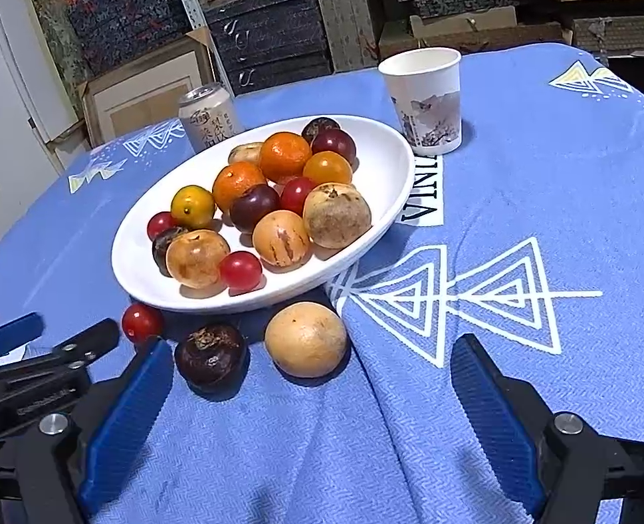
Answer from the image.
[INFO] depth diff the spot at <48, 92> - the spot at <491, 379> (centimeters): 118.5
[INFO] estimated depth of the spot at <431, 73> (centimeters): 29.0
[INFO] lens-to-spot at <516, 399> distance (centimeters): 8.4
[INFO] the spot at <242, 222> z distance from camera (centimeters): 29.5
